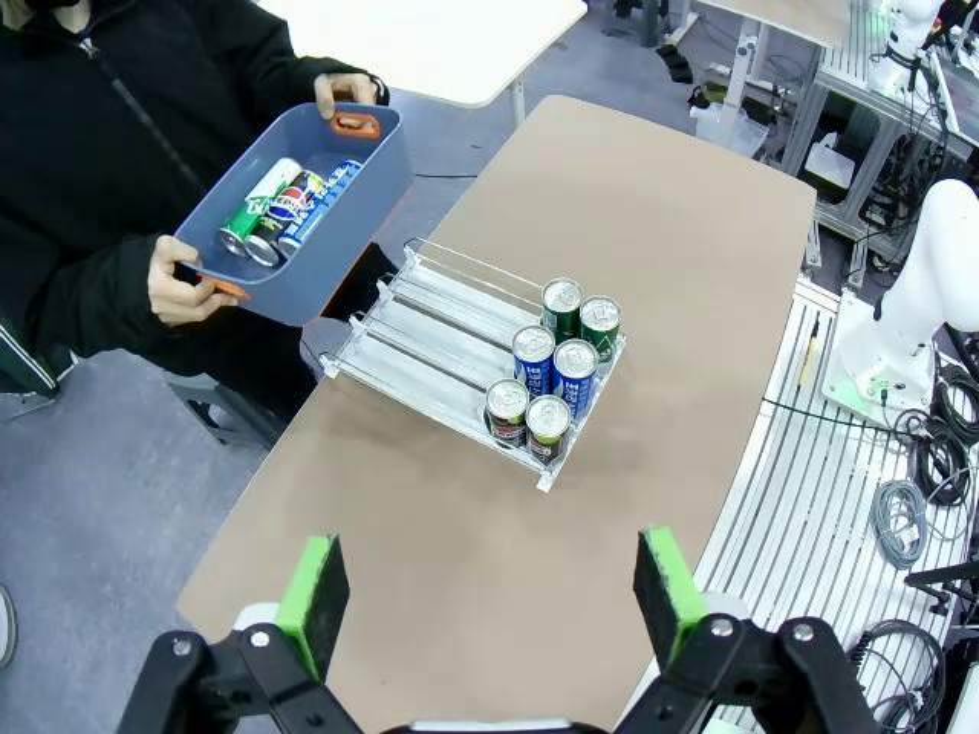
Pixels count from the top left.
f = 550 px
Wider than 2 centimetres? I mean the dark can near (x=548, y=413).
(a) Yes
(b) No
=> (a) Yes
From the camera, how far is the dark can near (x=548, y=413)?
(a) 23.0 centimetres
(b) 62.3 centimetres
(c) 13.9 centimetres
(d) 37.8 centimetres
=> (b) 62.3 centimetres
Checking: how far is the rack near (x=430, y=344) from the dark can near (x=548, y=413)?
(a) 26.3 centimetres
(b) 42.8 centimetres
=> (a) 26.3 centimetres
